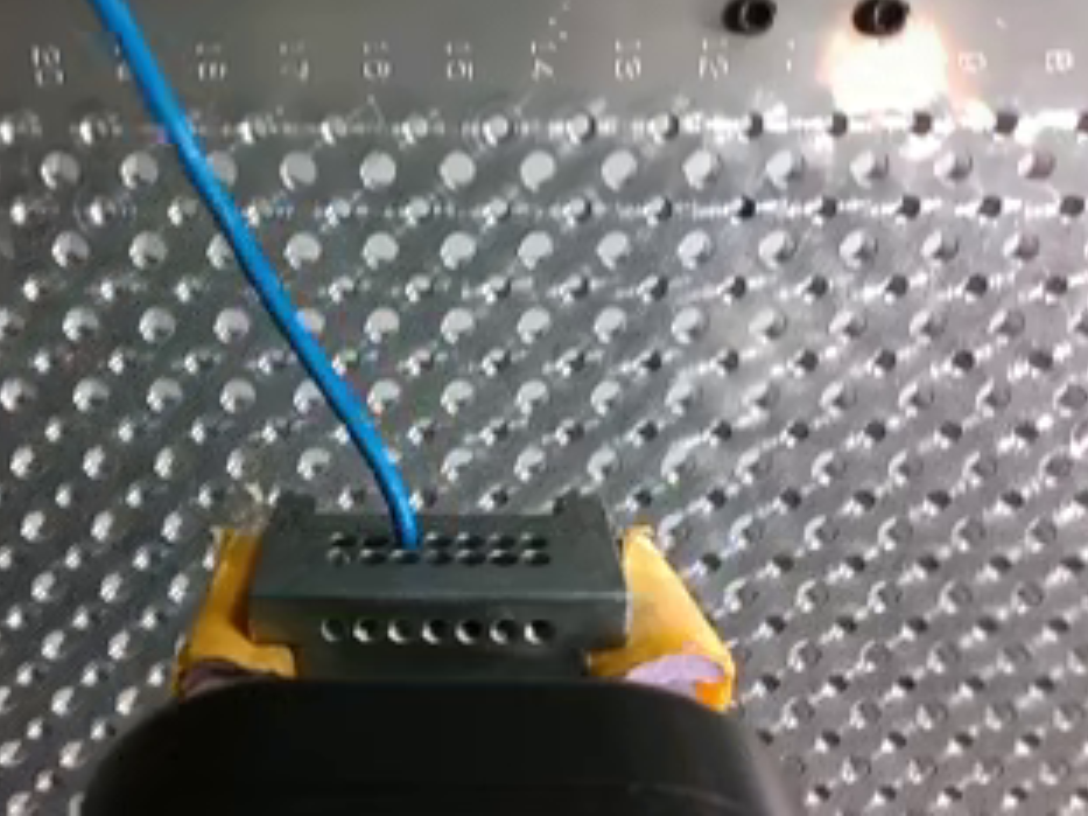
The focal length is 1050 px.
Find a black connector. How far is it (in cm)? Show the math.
Position in the image: (435, 583)
Edges: (250, 585), (624, 590)
Span in pixels = √((624 - 250)² + (590 - 585)²) = 374 px
Real span ≈ 4.1 cm
Depth = focal length × real span / span in pixels = 1050 × 4.1 / 374 = 11.5 cm
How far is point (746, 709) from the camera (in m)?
0.316
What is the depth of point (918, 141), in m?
0.255
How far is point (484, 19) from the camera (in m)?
0.249
